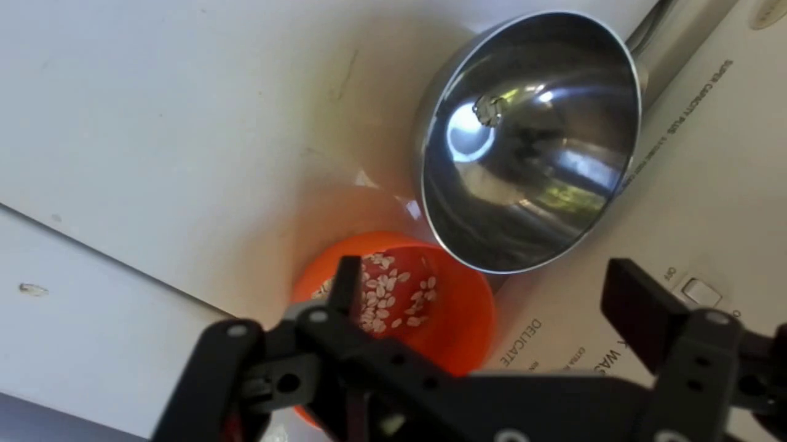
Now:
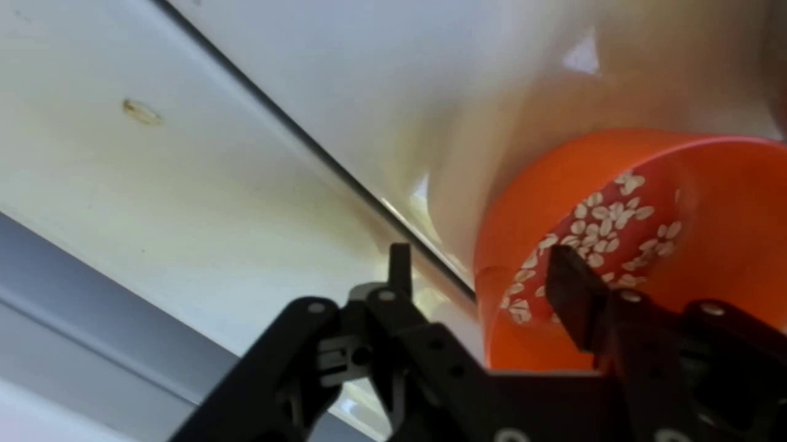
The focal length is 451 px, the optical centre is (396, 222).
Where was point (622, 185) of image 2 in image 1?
[380, 264]
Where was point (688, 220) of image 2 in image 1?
[437, 276]
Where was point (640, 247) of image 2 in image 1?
[412, 298]
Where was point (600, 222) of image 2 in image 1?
[375, 289]
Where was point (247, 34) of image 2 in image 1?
[95, 230]
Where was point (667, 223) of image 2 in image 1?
[425, 279]
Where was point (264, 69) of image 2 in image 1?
[111, 246]
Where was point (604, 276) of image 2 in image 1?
[394, 322]
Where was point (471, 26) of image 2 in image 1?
[243, 195]
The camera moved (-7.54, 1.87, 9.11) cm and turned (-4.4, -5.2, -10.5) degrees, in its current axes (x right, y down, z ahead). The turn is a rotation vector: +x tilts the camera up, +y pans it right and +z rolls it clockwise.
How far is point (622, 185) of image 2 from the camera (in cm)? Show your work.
Match in image 1: (380, 264)
Lens distortion: small
Without the rotation = (380, 264) rotated by (4.4, 5.2, 10.5) degrees = (417, 230)
Parallax in x = 417 − 622 = -205 px
Pixels from centre = 417 − 396 = 21 px
Depth = (focal length × move right − pixels from centre × move ahead) / parallax = (451 × (-7.54) − 21 × 9.11) / (-205) = (-3400.54 − 191.31) / (-205) = -3591.85 / (-205) = 17.5 cm
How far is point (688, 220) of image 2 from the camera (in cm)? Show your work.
Match in image 1: (437, 276)
Lens distortion: small
Without the rotation = (437, 276) rotated by (4.4, 5.2, 10.5) degrees = (471, 252)
Parallax in x = 471 − 688 = -217 px
Pixels from centre = 471 − 396 = 75 px
Depth = (focal length × move right − pixels from centre × move ahead) / parallax = (451 × (-7.54) − 75 × 9.11) / (-217) = (-3400.54 − 683.25) / (-217) = -4083.79 / (-217) = 18.8 cm
